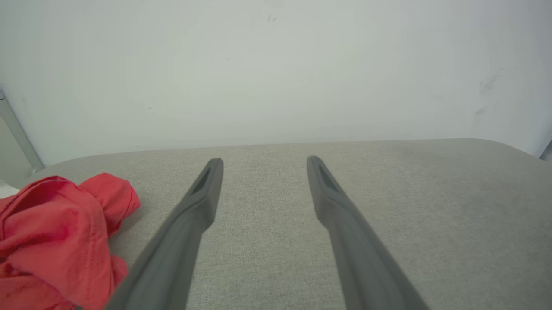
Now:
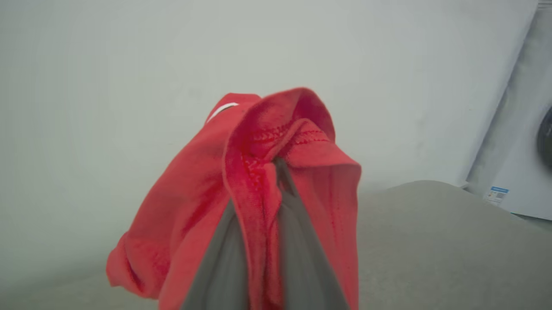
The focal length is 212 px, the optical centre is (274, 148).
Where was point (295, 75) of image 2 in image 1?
[356, 14]
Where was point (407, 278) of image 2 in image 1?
[439, 177]
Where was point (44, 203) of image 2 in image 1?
[152, 102]
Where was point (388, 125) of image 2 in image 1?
[444, 78]
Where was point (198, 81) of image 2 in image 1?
[273, 13]
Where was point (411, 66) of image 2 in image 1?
[475, 17]
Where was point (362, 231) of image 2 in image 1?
[402, 150]
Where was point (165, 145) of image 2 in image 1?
[242, 67]
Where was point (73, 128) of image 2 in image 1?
[180, 43]
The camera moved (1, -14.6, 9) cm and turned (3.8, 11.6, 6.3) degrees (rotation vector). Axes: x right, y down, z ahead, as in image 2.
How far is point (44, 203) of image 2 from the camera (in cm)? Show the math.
Same point in image 1: (152, 102)
Lens distortion: too large to triangulate
Estimated depth ≈ 37.3 cm
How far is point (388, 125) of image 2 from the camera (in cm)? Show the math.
Same point in image 1: (444, 78)
Lens distortion: too large to triangulate
Estimated depth ≈ 63.5 cm
